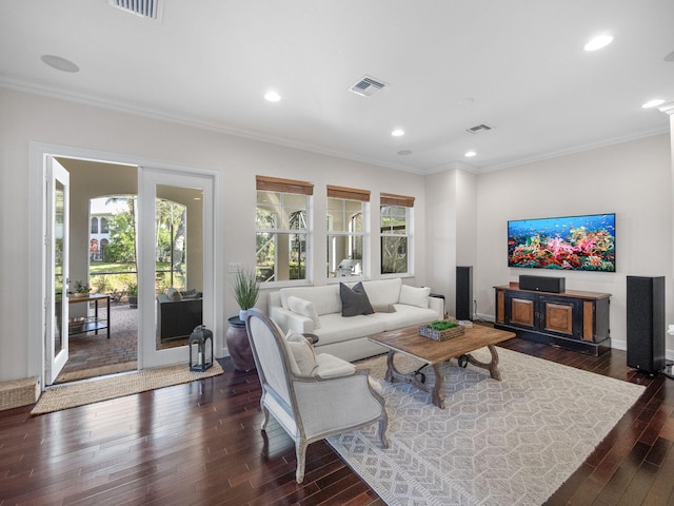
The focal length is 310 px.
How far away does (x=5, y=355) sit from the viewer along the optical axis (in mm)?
2830

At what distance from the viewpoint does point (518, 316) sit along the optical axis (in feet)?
15.9

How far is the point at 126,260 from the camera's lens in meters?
7.82

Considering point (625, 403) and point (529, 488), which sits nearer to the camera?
point (529, 488)

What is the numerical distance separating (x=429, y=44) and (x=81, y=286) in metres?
5.68

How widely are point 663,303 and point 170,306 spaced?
5808 mm

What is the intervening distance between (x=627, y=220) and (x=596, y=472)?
145 inches

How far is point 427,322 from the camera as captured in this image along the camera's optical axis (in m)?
4.40

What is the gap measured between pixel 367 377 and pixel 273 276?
2.70 m

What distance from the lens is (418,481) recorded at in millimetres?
1851

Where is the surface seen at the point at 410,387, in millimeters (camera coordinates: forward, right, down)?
(3092, 731, 1340)

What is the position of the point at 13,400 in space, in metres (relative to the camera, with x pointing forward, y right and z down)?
(2.68, -2.80, 1.27)

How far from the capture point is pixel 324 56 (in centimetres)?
249

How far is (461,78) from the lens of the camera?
2.83 meters

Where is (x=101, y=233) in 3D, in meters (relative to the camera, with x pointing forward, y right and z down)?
(7.86, -5.97, -0.49)

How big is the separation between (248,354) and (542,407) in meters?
2.89

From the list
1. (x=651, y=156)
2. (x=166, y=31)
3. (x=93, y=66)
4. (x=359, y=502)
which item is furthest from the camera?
(x=651, y=156)

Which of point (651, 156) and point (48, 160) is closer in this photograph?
point (48, 160)

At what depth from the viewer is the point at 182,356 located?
3.75m

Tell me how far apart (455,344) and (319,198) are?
111 inches

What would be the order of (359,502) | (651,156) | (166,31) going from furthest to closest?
1. (651,156)
2. (166,31)
3. (359,502)

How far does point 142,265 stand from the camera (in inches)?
137
